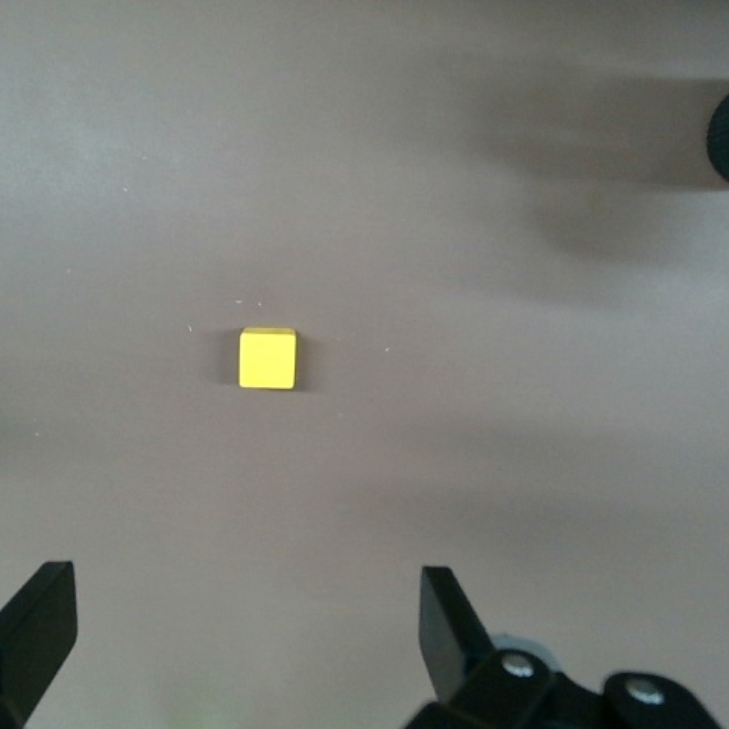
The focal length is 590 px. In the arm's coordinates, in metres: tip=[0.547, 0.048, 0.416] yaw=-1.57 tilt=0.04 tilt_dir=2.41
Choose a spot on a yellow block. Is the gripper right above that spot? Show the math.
Yellow block: at (266, 365)
Spot straight below the gripper: (288, 371)
Offset right in the image ≈ -0.020 m
Offset up in the image ≈ 0.006 m
Image right, in the arm's axes = (cos(yaw), sin(yaw)) = (cos(-1.57), sin(-1.57)) = (0.001, -1.000)
Image up, in the arm's axes = (-sin(yaw), cos(yaw)) = (1.000, 0.001)
Move = offset right * image right + offset up * image up = -0.020 * (0.001, -1.000) + 0.006 * (1.000, 0.001) = (0.006, 0.020) m
Target = tip + move = (0.547, 0.048) + (0.006, 0.020) = (0.553, 0.068) m
Length of the move = sqrt(0.006^2 + 0.020^2) = 0.021 m
Lined up (within 0.02 m)? 0.021 >= 0.02, so no
